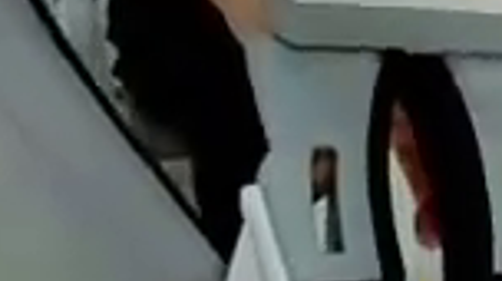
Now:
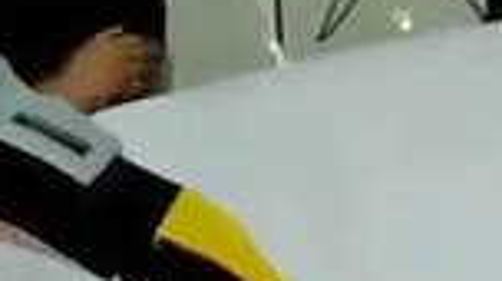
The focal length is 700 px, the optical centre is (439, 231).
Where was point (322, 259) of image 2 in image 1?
out of view
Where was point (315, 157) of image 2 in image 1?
out of view
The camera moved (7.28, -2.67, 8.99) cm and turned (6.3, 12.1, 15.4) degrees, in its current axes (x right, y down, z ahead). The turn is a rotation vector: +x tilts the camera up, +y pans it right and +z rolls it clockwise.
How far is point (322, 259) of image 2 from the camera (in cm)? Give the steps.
Same point in image 1: out of view, so can't triangulate
Depth: about 29.4 cm
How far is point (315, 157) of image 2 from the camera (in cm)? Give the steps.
Same point in image 1: out of view, so can't triangulate
Depth: about 35.8 cm
